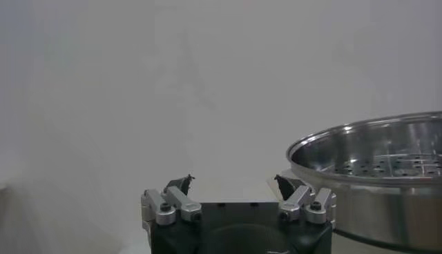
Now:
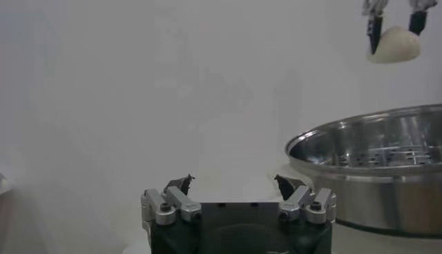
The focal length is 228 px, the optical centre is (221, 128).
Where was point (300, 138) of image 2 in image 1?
[302, 142]
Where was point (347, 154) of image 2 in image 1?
[351, 161]
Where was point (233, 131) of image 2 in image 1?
[234, 133]
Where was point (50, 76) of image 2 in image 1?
[50, 73]
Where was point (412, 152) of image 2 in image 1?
[420, 161]
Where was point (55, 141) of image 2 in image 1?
[53, 138]
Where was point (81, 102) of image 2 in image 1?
[80, 99]
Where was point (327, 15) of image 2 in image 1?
[333, 16]
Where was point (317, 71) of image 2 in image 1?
[322, 73]
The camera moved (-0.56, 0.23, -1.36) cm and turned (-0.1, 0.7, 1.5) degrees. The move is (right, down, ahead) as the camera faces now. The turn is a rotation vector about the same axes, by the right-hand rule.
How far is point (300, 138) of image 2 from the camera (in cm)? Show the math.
Match in image 1: (302, 142)
Lens distortion: small
Without the rotation = (302, 142) rotated by (0.1, -0.7, -1.5) degrees = (299, 139)
Parallax in x = 299 − 300 = -1 px, too small to triangulate
Depth by eye ≈ 41.1 cm
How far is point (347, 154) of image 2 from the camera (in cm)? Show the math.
Match in image 1: (351, 161)
Lens distortion: small
Without the rotation = (351, 161) rotated by (0.1, -0.7, -1.5) degrees = (348, 157)
Parallax in y = 157 − 154 = 3 px, too small to triangulate
Depth by eye ≈ 43.6 cm
